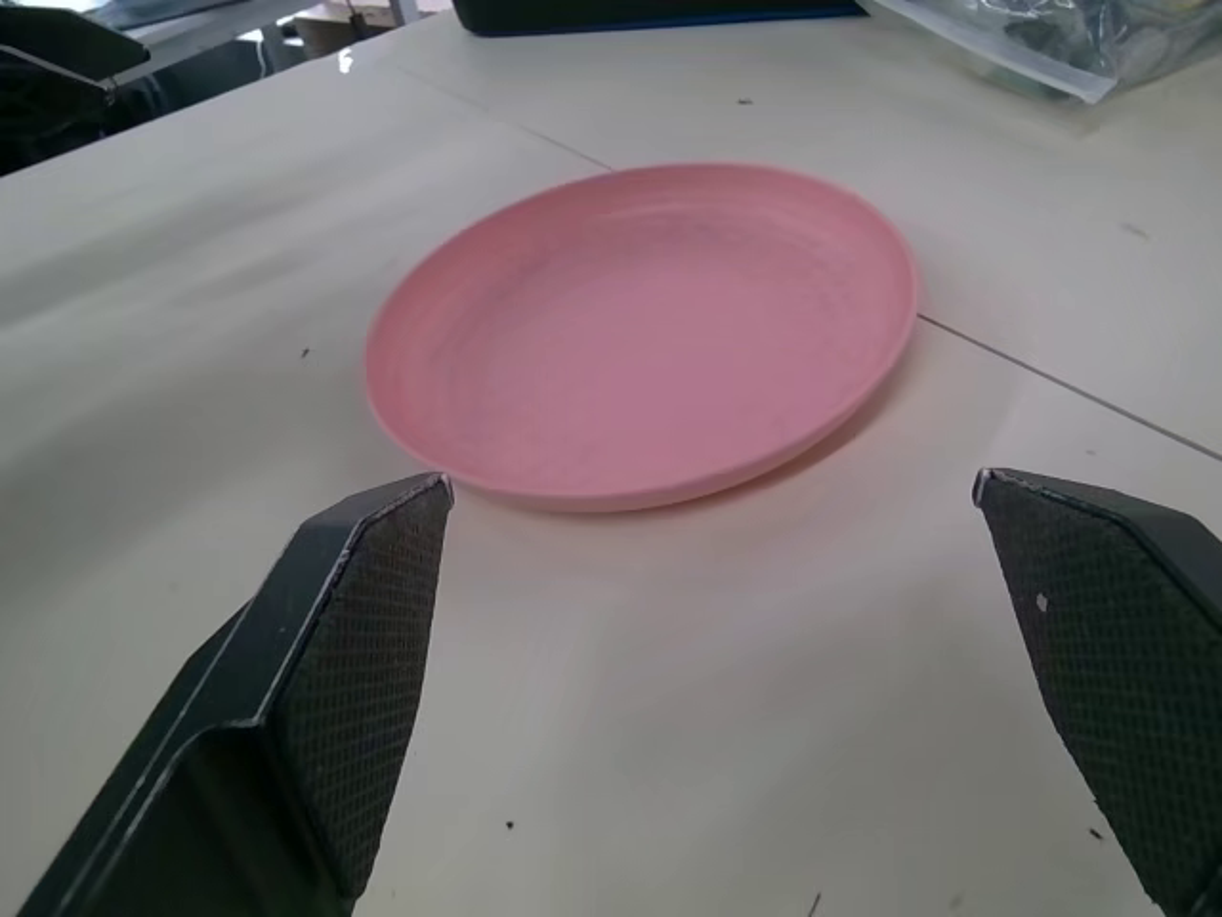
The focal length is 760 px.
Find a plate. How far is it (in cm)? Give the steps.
Location: (634, 339)
Edges: (373, 405), (916, 269)
Span in pixels = √((916 − 373)² + (405 − 269)²) = 560 px
Physical span ≈ 19.3 cm
Depth = focal length × physical span ÷ span in pixels = 760 × 19.3 ÷ 560 = 26.2 cm
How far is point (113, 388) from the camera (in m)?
0.341
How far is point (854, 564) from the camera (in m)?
0.204
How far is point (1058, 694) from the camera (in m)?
0.084
